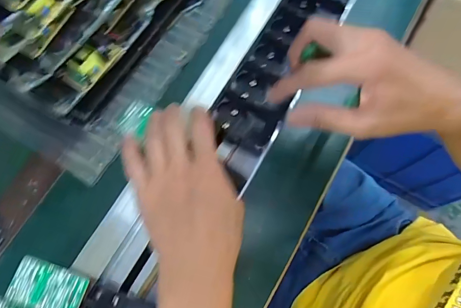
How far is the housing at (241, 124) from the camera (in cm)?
37.3
